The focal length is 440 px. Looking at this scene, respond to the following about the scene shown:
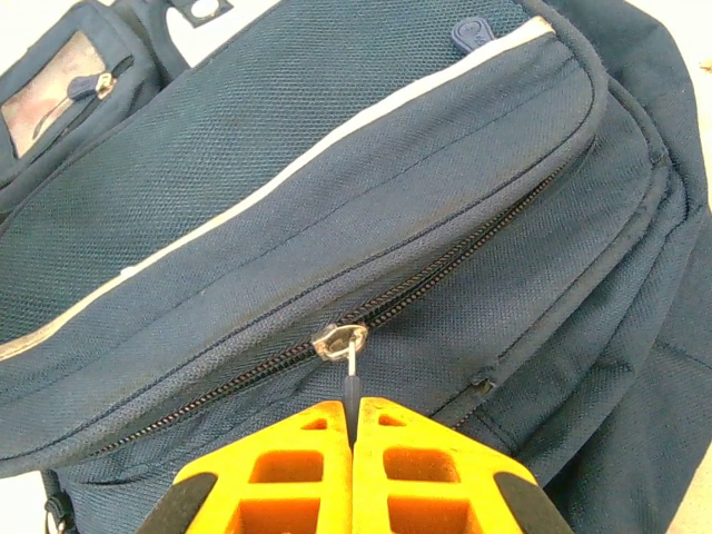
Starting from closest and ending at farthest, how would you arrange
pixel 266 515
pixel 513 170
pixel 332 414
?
pixel 266 515 → pixel 332 414 → pixel 513 170

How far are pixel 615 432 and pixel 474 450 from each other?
11.2 cm

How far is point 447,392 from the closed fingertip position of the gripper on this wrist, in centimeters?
4.3

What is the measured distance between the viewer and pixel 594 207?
0.152m

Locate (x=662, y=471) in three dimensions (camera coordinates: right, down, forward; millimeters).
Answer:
(107, 72, 151)

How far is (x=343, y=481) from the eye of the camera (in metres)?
0.062

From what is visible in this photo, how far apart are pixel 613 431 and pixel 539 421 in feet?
0.100

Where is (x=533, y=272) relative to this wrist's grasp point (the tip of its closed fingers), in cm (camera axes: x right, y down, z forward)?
(5.5, -3.4, 4.5)

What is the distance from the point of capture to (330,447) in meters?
0.071

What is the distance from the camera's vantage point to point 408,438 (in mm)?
74

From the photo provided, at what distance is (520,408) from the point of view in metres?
0.144

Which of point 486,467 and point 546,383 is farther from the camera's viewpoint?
point 546,383

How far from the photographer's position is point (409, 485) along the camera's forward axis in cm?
6.1

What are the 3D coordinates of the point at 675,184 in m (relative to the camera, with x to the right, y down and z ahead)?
(0.125, -0.032, 0.169)

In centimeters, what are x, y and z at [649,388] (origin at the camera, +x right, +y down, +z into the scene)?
(10.6, 4.5, 15.7)

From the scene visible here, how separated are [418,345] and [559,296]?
48 mm

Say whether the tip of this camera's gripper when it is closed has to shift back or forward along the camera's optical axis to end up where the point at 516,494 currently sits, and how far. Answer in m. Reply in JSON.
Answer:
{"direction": "back", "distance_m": 0.035}

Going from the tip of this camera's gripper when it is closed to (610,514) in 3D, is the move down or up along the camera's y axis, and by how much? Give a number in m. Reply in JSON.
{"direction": "down", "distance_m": 0.049}

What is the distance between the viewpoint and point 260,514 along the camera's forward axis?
0.060m

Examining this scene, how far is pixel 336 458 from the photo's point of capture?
0.223 feet

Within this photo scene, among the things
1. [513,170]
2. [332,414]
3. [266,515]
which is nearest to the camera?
[266,515]

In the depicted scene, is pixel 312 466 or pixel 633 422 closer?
pixel 312 466

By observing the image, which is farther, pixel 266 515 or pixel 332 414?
pixel 332 414

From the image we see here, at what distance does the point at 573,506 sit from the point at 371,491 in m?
0.125

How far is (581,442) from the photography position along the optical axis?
5.63 inches

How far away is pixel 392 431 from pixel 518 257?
8.3 cm

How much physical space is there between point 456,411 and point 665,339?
0.095 meters
